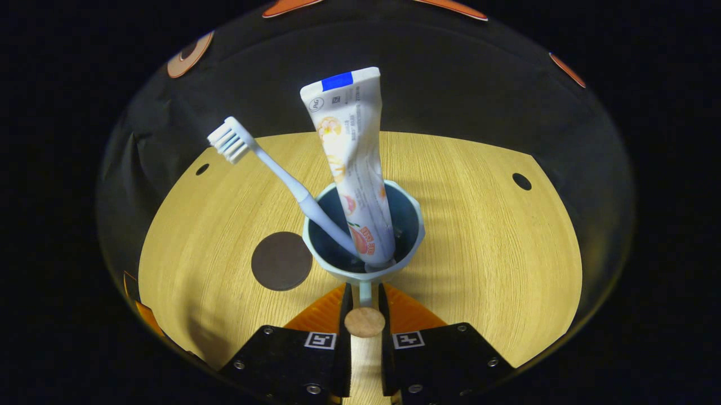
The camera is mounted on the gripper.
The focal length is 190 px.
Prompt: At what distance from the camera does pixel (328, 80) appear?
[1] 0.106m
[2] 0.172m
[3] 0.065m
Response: [3] 0.065m

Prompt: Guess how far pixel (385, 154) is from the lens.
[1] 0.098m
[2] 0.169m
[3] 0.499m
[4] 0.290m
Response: [4] 0.290m

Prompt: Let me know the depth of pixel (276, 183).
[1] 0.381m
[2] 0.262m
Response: [2] 0.262m

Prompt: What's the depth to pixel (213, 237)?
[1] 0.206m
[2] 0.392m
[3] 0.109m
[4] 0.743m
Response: [1] 0.206m

